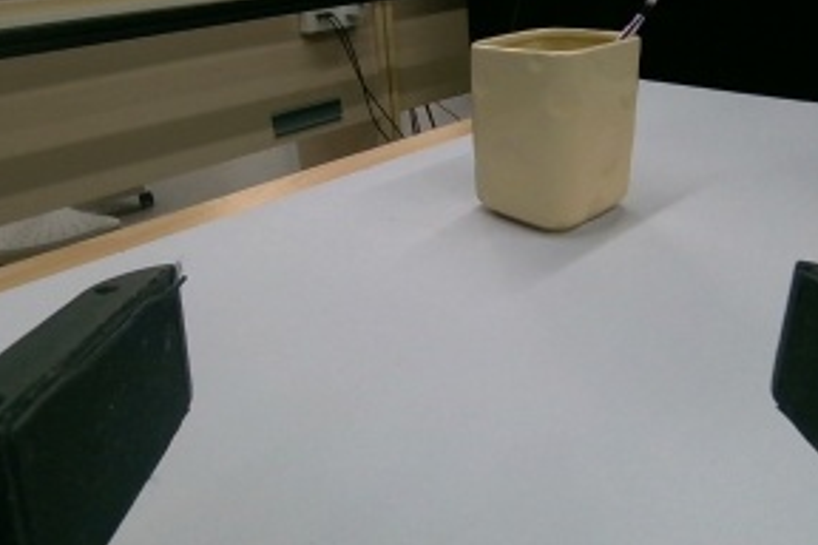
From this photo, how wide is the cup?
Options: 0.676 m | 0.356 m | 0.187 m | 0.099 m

0.099 m

